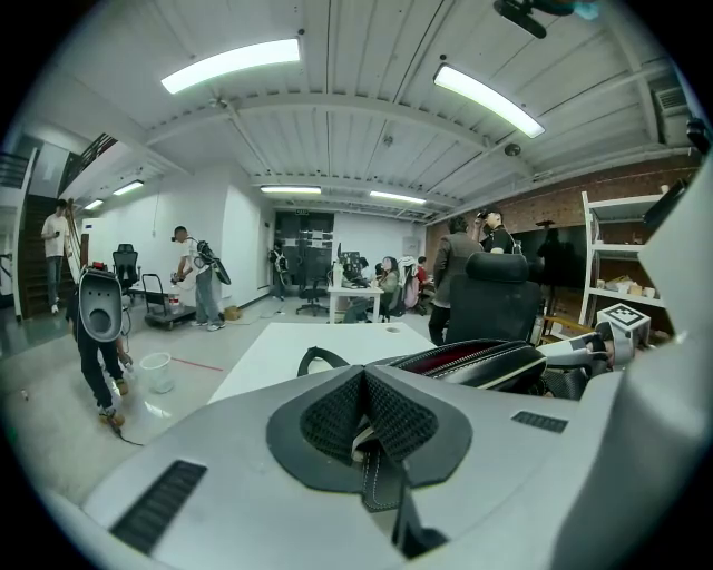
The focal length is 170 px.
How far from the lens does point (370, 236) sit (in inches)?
177.27

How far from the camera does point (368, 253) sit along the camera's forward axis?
4.532 metres

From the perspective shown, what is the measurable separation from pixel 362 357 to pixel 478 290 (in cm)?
78.4

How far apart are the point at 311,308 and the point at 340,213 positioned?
271.8cm

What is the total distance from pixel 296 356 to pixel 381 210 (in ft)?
15.432

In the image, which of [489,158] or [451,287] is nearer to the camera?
[451,287]

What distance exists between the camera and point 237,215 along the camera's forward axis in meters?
2.637

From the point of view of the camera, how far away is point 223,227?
7.439 feet

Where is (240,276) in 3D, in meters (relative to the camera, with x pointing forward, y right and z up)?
(2.910, -2.355, 0.159)

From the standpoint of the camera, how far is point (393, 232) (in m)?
4.582

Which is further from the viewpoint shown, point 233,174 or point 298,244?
point 298,244

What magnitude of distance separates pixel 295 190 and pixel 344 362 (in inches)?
132.94

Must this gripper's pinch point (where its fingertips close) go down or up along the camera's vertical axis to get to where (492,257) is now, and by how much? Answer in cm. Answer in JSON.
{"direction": "up", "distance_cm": 20.4}

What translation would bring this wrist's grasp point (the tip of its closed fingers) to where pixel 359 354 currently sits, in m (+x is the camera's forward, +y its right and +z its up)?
(0.358, -0.009, -0.150)

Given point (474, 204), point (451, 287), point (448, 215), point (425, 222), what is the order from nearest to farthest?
point (451, 287) → point (474, 204) → point (448, 215) → point (425, 222)

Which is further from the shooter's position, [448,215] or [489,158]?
[448,215]

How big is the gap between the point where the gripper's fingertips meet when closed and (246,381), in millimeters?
344

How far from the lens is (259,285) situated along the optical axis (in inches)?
148.45

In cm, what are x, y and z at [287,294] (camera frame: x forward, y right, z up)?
(443.5, -198.1, -27.0)

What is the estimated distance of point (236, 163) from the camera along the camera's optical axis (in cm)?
224.1

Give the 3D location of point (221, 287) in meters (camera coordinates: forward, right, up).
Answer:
(2.366, -2.329, -0.052)

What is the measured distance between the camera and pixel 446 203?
352.1 cm

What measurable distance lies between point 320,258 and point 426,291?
283.1cm

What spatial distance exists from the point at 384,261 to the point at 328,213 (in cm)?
288.0

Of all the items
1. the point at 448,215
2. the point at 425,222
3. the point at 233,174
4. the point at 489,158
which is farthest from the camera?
the point at 425,222

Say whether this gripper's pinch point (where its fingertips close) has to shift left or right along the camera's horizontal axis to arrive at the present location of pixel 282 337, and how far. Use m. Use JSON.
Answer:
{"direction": "left", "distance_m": 0.270}

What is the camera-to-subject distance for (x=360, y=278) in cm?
181.8
